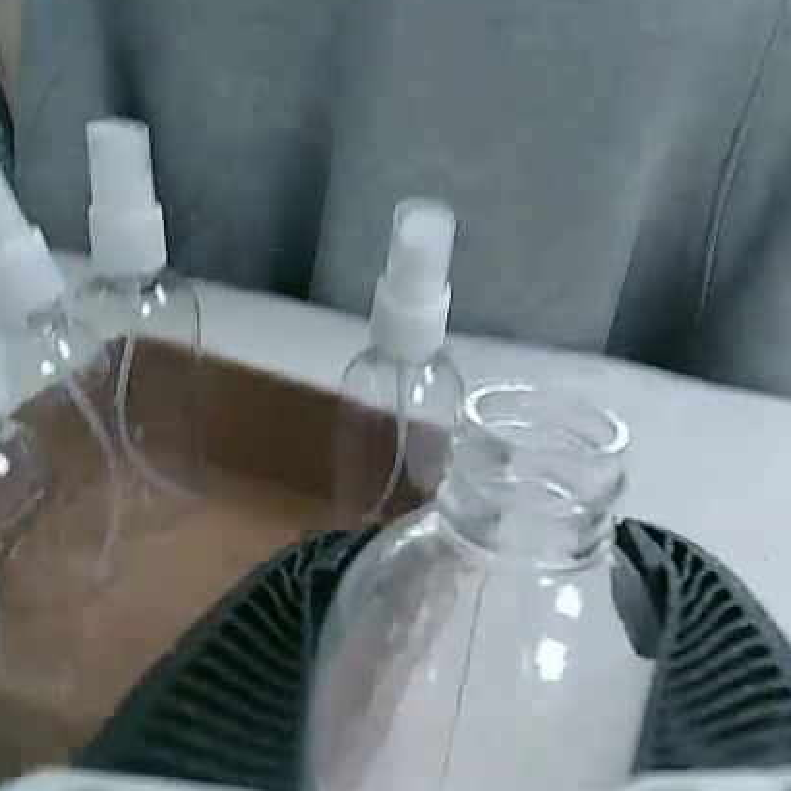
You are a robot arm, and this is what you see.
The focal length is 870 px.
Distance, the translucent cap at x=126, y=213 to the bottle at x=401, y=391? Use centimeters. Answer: Approximately 9.6 cm
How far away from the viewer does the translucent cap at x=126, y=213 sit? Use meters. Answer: Approximately 0.259 m
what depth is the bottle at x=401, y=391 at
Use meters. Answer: Approximately 0.278 m
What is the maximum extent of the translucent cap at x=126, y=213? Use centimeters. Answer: Approximately 4.5 cm
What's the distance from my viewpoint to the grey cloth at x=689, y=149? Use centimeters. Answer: Approximately 45.9 cm
